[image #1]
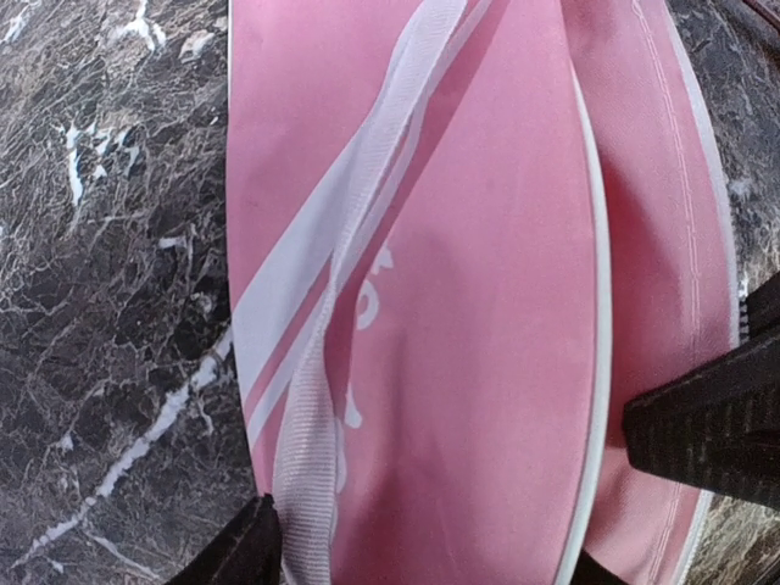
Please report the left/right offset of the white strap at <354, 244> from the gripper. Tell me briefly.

Estimate: 1.0 cm to the left.

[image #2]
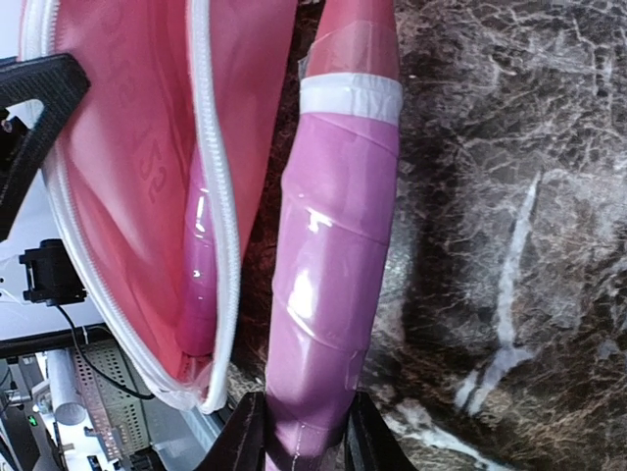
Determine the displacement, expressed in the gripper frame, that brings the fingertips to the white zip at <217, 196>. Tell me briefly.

The fingertips need to go 2.7 cm to the left, 5.5 cm up and 3.3 cm forward.

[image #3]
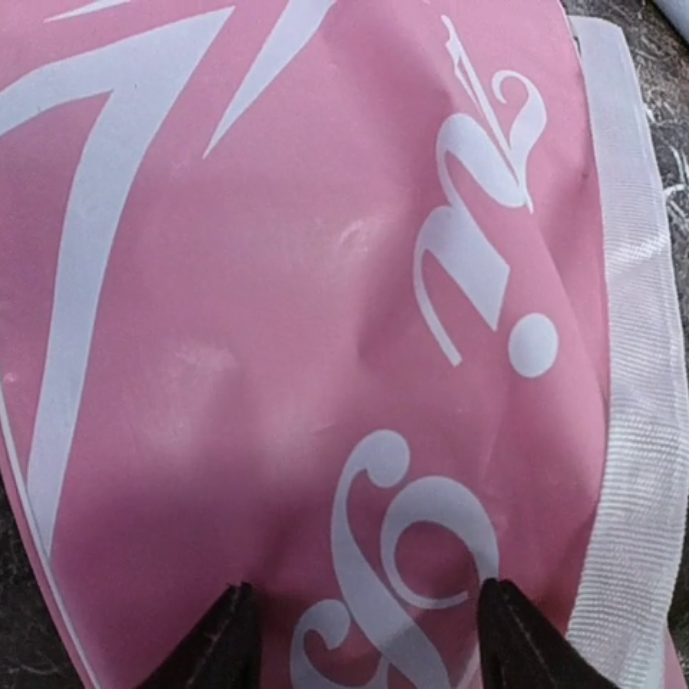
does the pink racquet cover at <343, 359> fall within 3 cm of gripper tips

No.

